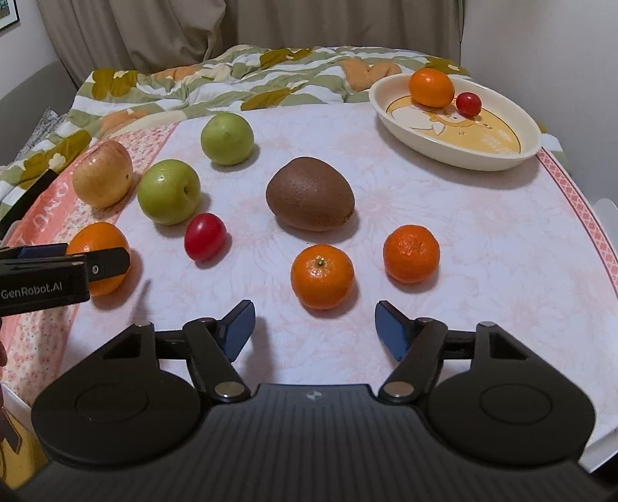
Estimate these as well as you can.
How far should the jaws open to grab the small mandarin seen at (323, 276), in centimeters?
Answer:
3.5 centimeters
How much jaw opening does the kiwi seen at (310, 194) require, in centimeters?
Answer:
5.8 centimeters
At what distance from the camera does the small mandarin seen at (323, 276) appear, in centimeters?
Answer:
15.3 centimeters
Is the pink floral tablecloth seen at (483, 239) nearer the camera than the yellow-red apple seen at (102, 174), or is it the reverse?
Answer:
the pink floral tablecloth
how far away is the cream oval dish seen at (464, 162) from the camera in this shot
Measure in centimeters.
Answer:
21.6 centimeters
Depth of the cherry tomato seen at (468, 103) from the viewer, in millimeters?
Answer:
278 millimeters
